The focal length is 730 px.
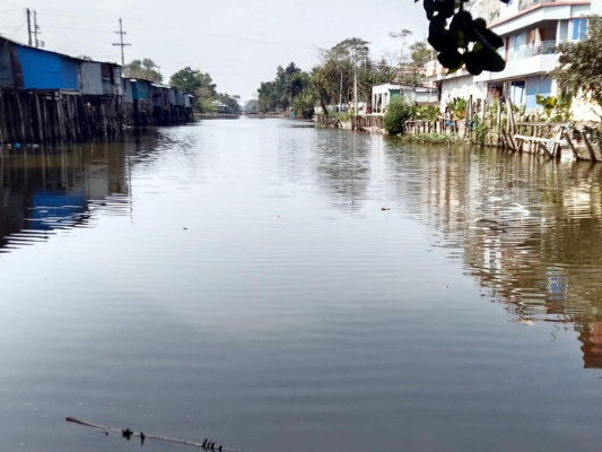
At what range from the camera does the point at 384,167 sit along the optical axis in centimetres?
2289

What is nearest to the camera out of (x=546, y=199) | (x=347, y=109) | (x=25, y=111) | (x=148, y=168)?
(x=546, y=199)

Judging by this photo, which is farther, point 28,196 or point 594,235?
point 28,196

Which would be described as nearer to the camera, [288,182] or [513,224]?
[513,224]

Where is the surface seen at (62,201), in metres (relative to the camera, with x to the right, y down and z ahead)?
(-4.72, -0.48, 14.84)

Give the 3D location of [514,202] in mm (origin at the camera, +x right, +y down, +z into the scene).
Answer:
(4335, -471, 14677)

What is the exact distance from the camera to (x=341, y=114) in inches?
2589

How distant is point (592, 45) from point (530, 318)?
17302 millimetres

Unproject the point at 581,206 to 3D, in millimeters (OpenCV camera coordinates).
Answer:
(5488, -388, 14088)

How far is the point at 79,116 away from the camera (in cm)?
4055

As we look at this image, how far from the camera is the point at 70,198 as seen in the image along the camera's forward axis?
15.4 metres

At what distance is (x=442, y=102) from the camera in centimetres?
5115

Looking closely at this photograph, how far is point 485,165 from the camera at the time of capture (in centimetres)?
2337

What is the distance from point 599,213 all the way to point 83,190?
11.0 metres

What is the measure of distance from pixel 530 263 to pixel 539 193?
7599 millimetres

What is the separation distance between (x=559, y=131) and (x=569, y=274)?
17918 millimetres

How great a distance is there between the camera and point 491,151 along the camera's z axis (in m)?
29.5

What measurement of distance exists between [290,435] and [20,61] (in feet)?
97.5

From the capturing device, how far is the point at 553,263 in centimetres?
899

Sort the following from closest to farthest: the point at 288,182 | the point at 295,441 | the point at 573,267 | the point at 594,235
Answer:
the point at 295,441 → the point at 573,267 → the point at 594,235 → the point at 288,182

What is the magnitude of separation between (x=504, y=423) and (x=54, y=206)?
11.3 m

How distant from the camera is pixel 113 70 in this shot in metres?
46.3
